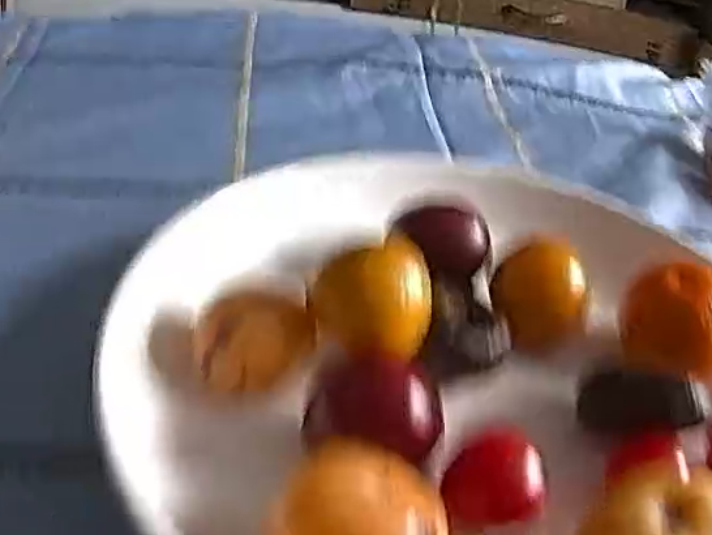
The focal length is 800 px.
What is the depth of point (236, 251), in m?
0.287
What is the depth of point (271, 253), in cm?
29.7
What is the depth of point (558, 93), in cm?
49.3
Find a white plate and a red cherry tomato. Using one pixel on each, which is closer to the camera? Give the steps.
White plate: at (202, 469), depth ≈ 22.9 cm
Red cherry tomato: at (492, 480), depth ≈ 20.6 cm
Compare the depths: 20.6 < 22.9
Answer: red cherry tomato
